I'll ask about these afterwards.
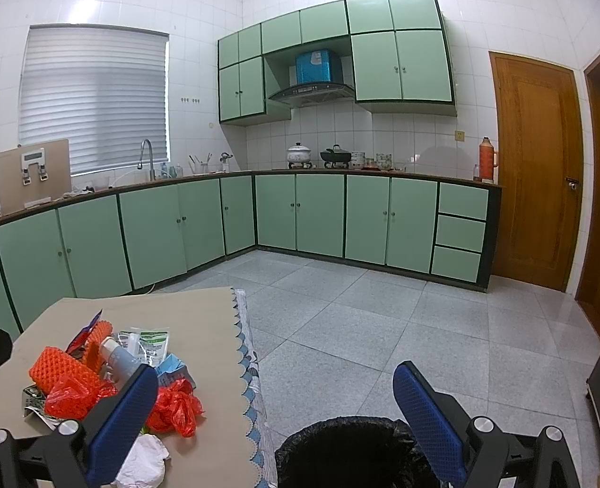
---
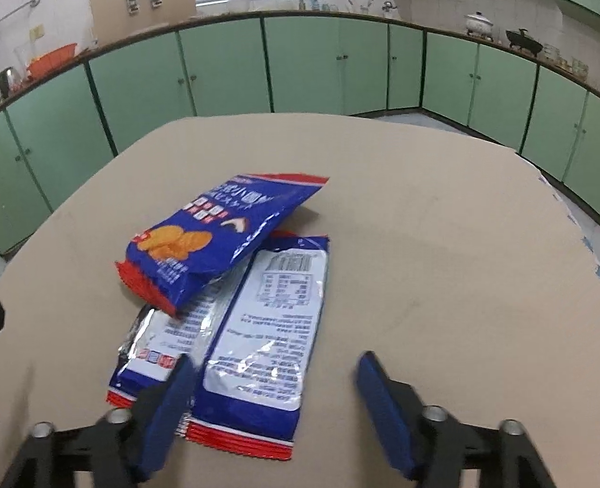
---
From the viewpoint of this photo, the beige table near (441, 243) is 0.2m away.
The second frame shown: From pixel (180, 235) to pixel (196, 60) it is 1.4m.
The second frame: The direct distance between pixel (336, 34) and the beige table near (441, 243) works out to 1.8m.
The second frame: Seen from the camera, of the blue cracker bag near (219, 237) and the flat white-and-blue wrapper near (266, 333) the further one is the blue cracker bag.
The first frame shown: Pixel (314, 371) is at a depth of 1.1m.
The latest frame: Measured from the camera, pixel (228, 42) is 1.2m away.
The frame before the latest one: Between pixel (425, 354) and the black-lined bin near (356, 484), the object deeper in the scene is pixel (425, 354).
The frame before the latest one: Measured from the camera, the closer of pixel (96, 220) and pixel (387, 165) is pixel (96, 220).
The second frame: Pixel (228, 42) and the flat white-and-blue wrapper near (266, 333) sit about 1.5m from each other.
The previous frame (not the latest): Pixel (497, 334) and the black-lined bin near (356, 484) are 1.3m apart.
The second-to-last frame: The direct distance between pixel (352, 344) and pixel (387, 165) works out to 1.5m.
